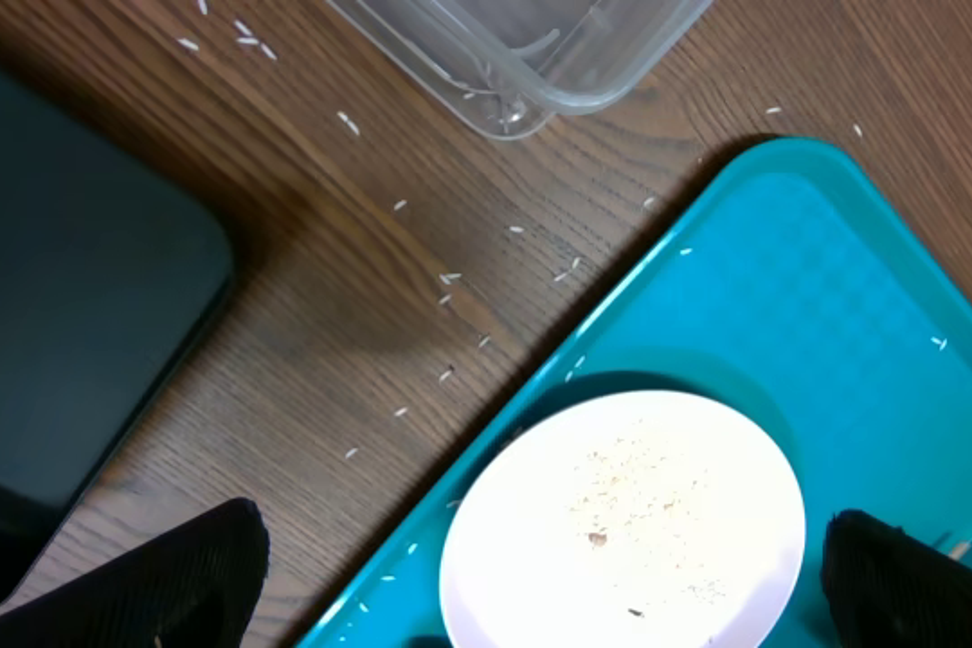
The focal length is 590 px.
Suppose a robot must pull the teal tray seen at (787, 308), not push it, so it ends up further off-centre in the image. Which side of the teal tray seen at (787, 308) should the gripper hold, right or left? Right
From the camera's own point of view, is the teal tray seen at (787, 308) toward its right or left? Right
